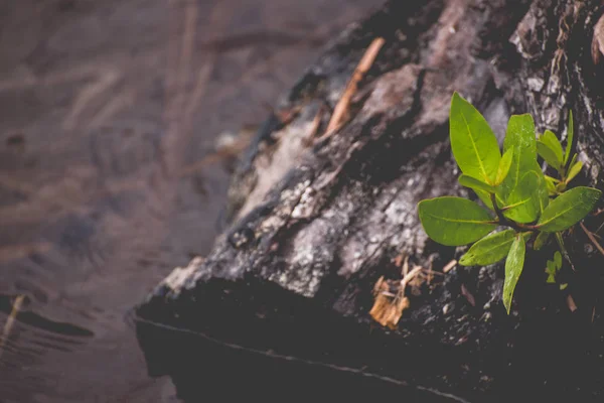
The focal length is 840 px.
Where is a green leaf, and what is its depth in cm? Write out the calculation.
Position in the image: (473, 141)
Edges: (454, 94), (489, 182)
Size in the image = √((489 - 454)² + (182 - 94)²) = 95 px
Physical size ≈ 5.6 cm
Distance from the camera = focal length · physical size / size in the image = 840 · 5.6 / 95 = 49.5 cm
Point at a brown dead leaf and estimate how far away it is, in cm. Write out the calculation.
Position in the image: (389, 310)
Edges: (371, 316), (408, 301)
Size in the image = √((408 - 371)² + (316 - 301)²) = 40 px
Physical size ≈ 2.8 cm
Distance from the camera = focal length · physical size / size in the image = 840 · 2.8 / 40 = 58.8 cm
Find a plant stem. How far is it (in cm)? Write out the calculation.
Position in the image: (509, 222)
Edges: (490, 198), (535, 230)
Size in the image = √((535 - 490)² + (230 - 198)²) = 55 px
Physical size ≈ 3.3 cm
Distance from the camera = focal length · physical size / size in the image = 840 · 3.3 / 55 = 50.4 cm
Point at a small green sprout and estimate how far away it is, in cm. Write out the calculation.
Position in the image: (506, 193)
Edges: (456, 93), (508, 312)
Size in the image = √((508 - 456)² + (312 - 93)²) = 225 px
Physical size ≈ 13.4 cm
Distance from the camera = focal length · physical size / size in the image = 840 · 13.4 / 225 = 50.0 cm
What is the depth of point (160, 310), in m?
0.674
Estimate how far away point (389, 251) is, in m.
0.611
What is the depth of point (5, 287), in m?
0.723
